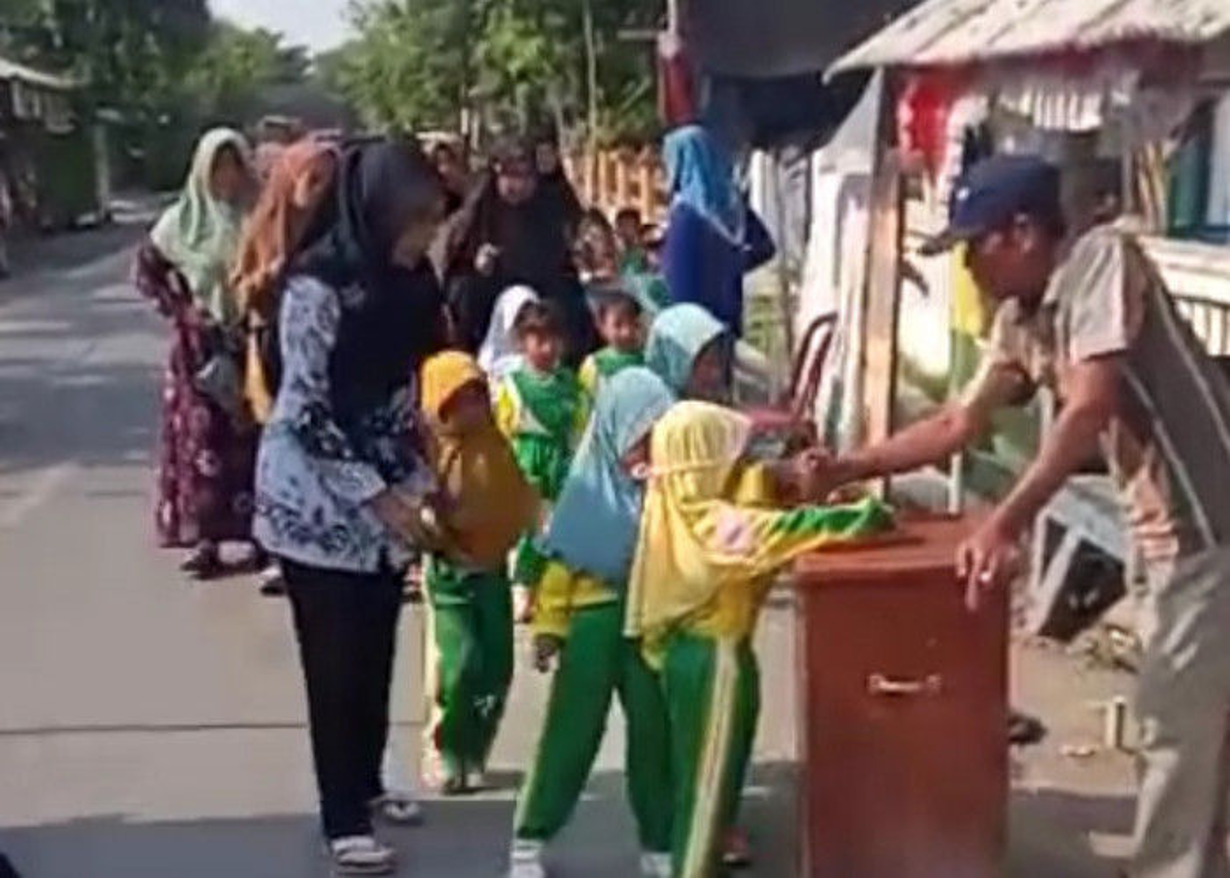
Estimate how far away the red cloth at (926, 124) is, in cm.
1029.7
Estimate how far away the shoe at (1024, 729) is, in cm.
815.6
